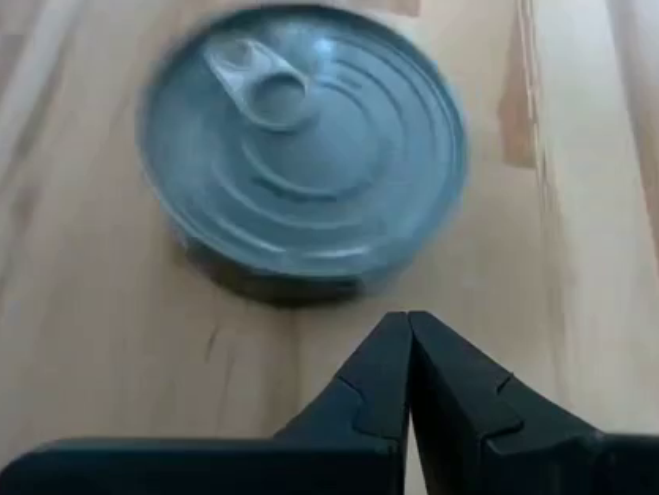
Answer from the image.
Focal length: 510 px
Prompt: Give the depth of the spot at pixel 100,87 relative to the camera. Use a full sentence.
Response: The estimated depth of the spot at pixel 100,87 from the camera is 171 mm.

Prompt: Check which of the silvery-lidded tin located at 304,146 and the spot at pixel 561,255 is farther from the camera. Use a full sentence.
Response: Between the silvery-lidded tin located at 304,146 and the spot at pixel 561,255, the object deeper in the scene is the spot at pixel 561,255.

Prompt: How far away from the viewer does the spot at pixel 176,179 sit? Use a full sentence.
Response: The distance between the lens and the spot at pixel 176,179 is 133 mm.

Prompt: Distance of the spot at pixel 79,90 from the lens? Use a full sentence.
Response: The z-distance from the camera to the spot at pixel 79,90 is 169 mm.

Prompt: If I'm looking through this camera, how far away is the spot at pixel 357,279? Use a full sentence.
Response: The distance from the camera to the spot at pixel 357,279 comes out to 137 mm.

